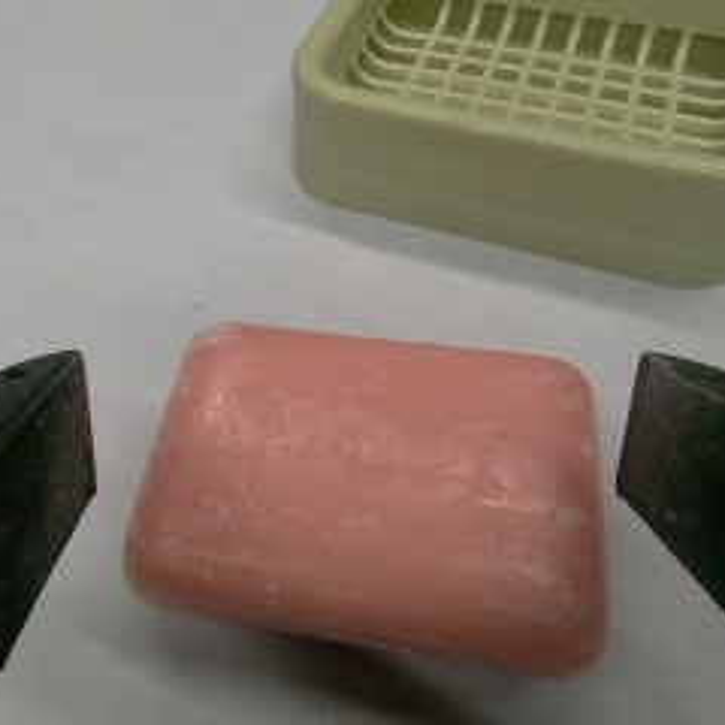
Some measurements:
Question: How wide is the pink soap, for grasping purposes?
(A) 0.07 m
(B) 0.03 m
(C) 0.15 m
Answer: A

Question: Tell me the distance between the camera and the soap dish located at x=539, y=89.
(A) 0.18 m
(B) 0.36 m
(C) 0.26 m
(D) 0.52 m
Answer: A

